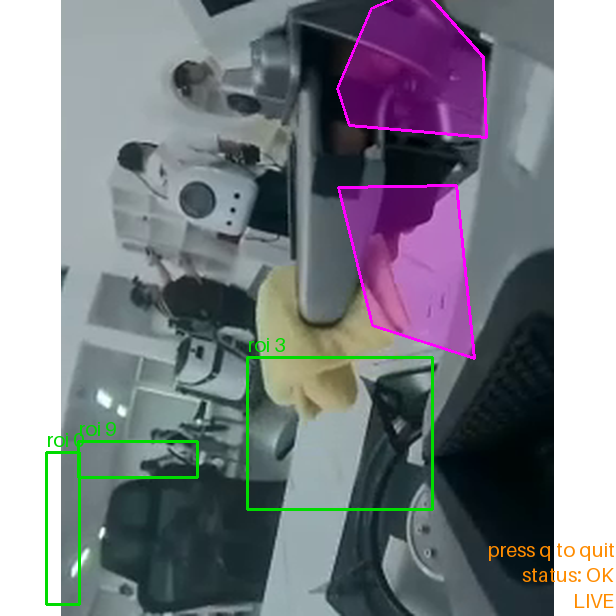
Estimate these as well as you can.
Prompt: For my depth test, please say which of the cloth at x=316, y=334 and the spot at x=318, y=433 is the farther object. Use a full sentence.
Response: Of the cloth at x=316, y=334 and the spot at x=318, y=433, the camera is farther from the spot at x=318, y=433.

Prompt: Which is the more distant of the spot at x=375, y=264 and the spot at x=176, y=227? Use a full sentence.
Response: Ranking the spot at x=375, y=264 and the spot at x=176, y=227 by depth, the farther comes out as the spot at x=176, y=227.

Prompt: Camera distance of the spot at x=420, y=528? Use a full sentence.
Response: Measured from the camera, the spot at x=420, y=528 is 18.5 cm away.

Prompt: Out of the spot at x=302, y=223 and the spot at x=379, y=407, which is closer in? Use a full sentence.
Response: In the depth comparison of the spot at x=302, y=223 and the spot at x=379, y=407, the closer one is the spot at x=302, y=223.

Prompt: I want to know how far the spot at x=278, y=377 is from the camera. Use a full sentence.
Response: The spot at x=278, y=377 has a depth from the camera of 18.2 cm.

